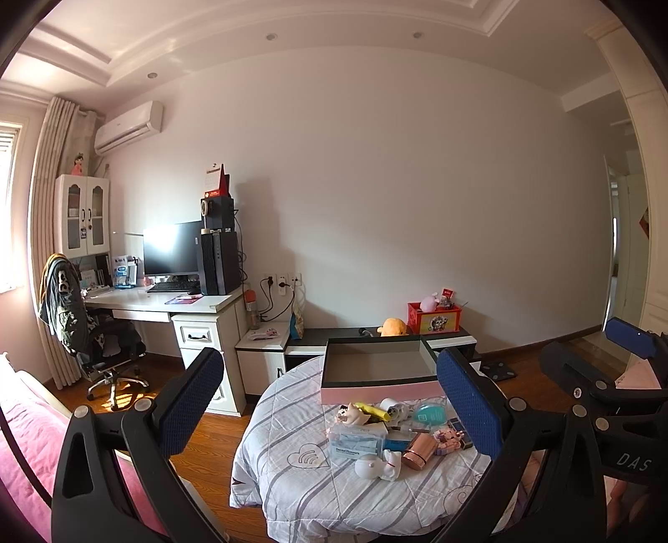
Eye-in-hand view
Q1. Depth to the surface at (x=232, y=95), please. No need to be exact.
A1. 1.6 m

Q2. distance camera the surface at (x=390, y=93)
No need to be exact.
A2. 1.5 m

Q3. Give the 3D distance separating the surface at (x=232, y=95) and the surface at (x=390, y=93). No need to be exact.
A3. 1.2 m

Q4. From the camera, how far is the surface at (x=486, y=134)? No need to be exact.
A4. 1.5 m

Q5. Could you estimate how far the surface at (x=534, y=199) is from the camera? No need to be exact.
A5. 1.6 m

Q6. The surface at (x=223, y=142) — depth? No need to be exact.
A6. 1.6 m

